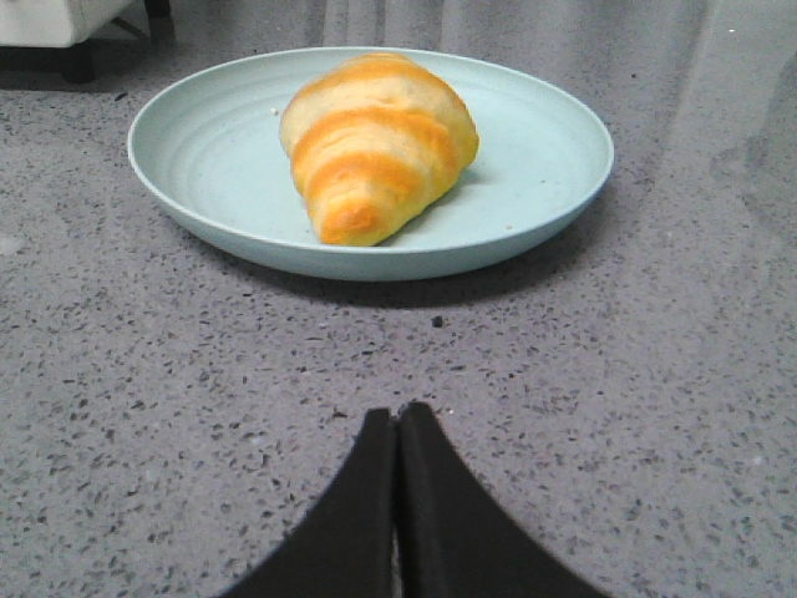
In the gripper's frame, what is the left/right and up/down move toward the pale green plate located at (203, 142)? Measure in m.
0.091 m to the left, 0.033 m up
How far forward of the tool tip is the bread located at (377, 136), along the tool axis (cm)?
13.5 cm
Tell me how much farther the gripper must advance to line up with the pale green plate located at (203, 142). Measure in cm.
19.3 cm
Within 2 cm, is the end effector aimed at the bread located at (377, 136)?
no
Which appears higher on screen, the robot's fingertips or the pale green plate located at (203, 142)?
the pale green plate located at (203, 142)
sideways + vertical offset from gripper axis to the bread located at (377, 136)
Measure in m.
0.008 m to the left, 0.043 m up
